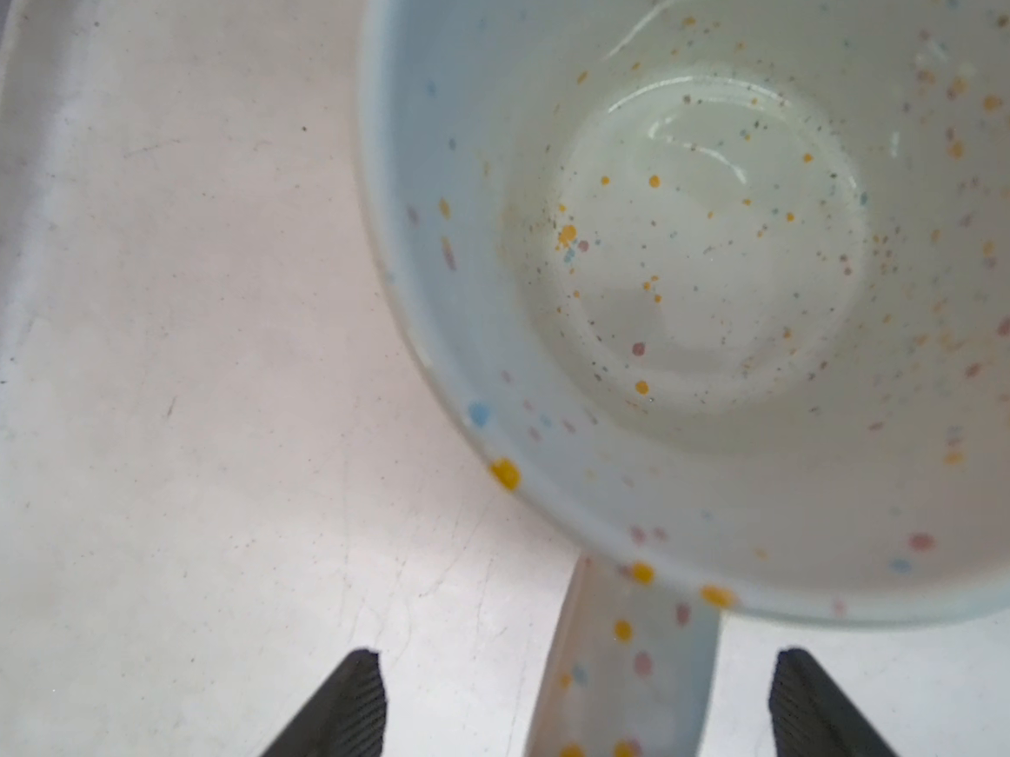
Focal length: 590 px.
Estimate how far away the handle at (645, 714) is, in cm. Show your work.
Real span ≈ 1.8 cm
Endpoints: (540, 687), (703, 730)
Span in the image = √((703 − 540)² + (730 − 687)²) = 169 px
Distance = focal length × real span / span in the image = 590 × 1.8 / 169 = 6.3 cm
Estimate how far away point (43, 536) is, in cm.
15.4
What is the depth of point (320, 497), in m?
0.151
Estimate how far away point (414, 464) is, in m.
0.150
